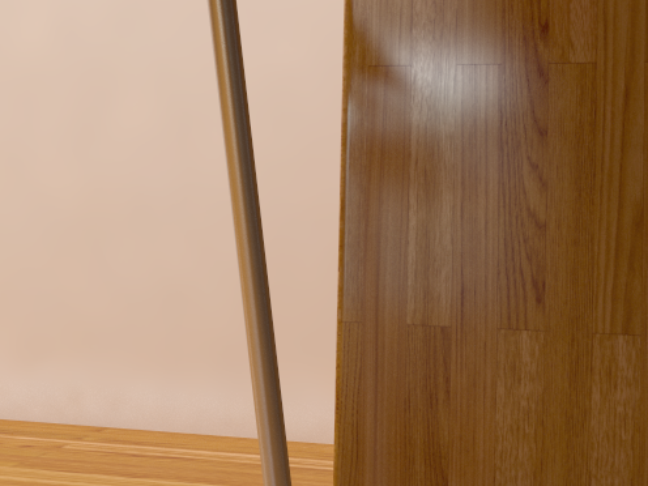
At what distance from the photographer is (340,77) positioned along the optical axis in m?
1.24

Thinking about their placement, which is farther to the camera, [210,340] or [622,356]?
[210,340]

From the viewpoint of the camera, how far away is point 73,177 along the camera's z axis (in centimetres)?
130

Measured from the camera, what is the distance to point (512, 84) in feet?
2.08

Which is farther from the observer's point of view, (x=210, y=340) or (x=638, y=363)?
(x=210, y=340)

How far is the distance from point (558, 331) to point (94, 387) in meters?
0.77

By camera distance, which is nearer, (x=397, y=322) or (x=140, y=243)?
(x=397, y=322)

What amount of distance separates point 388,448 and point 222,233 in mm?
647

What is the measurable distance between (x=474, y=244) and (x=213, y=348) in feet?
2.20

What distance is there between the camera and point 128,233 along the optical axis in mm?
1284

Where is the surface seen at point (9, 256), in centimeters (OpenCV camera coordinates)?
(-36, 2, 131)

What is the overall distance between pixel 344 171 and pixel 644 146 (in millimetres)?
158

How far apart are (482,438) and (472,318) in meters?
0.06

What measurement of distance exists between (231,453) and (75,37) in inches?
19.8

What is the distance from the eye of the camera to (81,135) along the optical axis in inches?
51.0

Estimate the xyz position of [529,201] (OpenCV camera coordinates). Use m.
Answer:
(0.11, -0.02, 0.63)

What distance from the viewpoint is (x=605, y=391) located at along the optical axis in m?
0.62

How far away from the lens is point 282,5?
1252 millimetres

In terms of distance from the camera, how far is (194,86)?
127 centimetres

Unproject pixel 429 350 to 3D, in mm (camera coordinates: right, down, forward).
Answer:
(57, 58, 641)

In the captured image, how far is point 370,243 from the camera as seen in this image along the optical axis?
648 mm
